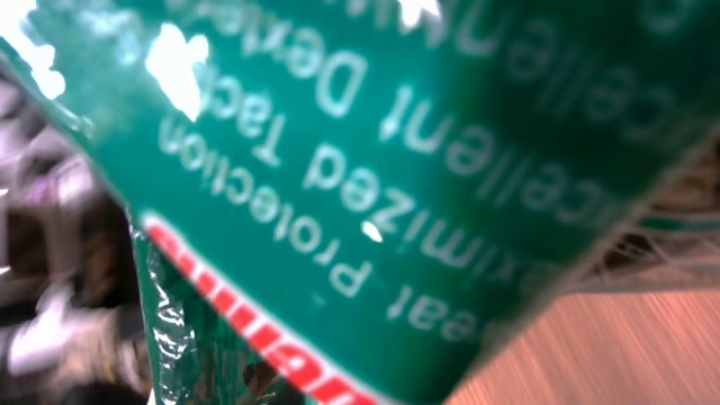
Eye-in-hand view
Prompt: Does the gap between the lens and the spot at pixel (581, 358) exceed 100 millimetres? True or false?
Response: true

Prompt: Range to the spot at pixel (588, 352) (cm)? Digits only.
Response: 24.2

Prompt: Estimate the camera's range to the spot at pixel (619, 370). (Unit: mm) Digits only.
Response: 232

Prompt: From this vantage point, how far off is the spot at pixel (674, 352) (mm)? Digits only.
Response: 218

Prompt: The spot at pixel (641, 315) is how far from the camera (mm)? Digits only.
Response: 228

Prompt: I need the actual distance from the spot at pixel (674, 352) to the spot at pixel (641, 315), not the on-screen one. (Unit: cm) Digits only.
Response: 2.5

